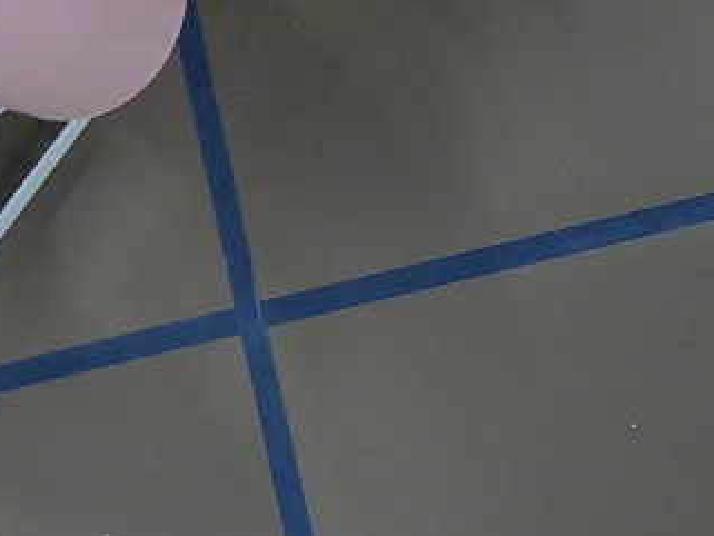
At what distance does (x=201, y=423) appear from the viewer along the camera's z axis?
0.379 metres

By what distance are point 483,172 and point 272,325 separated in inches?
3.74

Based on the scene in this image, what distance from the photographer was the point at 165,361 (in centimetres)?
37.8

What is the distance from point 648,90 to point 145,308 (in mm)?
200

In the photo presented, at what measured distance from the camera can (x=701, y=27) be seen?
1.229 ft

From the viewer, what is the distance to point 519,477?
37.8 centimetres

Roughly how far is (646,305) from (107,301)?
0.639 ft

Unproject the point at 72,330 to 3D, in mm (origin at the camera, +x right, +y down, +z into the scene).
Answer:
(-104, 23, 378)

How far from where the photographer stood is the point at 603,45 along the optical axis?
375mm

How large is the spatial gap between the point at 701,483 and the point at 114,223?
0.231 meters

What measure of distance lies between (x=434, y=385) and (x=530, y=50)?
127mm

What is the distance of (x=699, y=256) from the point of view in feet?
1.234

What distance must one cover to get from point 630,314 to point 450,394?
0.233 feet

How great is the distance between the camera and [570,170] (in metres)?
0.376

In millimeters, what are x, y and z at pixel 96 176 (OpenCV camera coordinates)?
(-96, -33, 377)

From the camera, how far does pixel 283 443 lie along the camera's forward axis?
0.379 m

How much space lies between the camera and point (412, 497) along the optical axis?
37.8 centimetres

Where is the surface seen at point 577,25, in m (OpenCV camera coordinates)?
(0.081, -0.089, 0.375)
